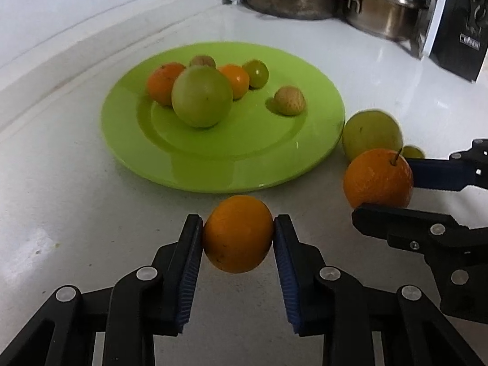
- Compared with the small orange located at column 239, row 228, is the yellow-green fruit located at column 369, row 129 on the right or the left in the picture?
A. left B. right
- B. right
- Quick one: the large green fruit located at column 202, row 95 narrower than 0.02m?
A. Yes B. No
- B. No
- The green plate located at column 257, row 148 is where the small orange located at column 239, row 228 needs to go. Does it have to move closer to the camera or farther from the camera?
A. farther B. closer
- A. farther
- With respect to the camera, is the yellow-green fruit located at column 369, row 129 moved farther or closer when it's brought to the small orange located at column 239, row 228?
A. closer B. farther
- A. closer
